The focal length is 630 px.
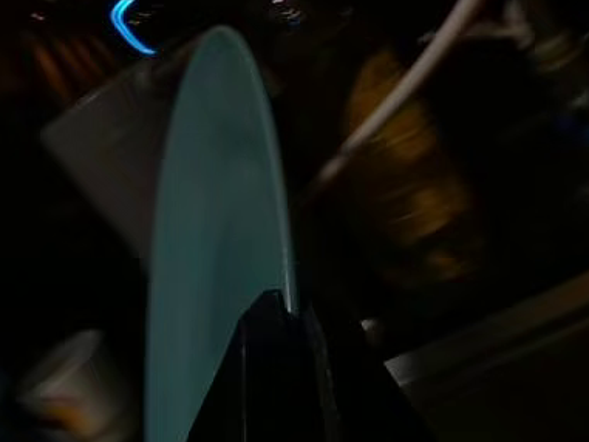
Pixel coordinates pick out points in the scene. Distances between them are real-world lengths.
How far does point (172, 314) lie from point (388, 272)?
27.4 centimetres

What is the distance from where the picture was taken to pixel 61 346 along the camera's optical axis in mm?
546

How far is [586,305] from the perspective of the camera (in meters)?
0.40

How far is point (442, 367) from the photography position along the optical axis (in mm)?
421

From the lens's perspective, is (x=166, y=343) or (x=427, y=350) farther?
(x=427, y=350)

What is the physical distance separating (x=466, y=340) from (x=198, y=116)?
0.30m

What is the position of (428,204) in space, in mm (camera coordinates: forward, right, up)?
(456, 94, 12)

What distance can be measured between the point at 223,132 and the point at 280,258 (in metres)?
0.09

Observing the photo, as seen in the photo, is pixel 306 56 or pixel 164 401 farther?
pixel 306 56

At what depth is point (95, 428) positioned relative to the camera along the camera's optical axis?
0.51m

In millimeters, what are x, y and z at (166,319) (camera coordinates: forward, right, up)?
(229, -48, -36)

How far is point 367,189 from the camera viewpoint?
0.45 m

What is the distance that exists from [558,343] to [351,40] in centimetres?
23.4

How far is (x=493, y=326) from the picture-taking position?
424 millimetres

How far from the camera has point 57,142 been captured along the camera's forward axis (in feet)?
1.24

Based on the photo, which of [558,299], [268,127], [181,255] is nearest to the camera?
[268,127]

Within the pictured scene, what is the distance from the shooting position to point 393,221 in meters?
0.46

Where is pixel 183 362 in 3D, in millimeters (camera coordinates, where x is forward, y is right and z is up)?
(218, -39, -50)

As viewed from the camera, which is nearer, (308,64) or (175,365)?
(175,365)

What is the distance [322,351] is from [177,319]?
147 mm

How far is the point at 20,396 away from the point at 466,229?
380 millimetres

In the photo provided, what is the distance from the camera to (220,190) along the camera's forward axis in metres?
0.19

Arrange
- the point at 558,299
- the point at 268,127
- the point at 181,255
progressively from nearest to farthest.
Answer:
1. the point at 268,127
2. the point at 181,255
3. the point at 558,299
